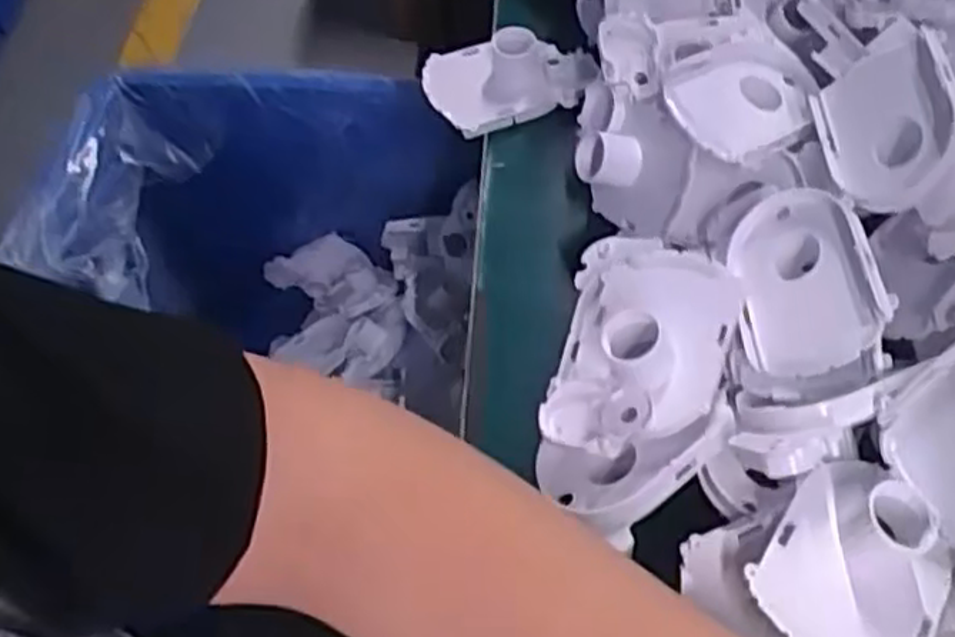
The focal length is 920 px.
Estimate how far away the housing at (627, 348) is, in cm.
40.9
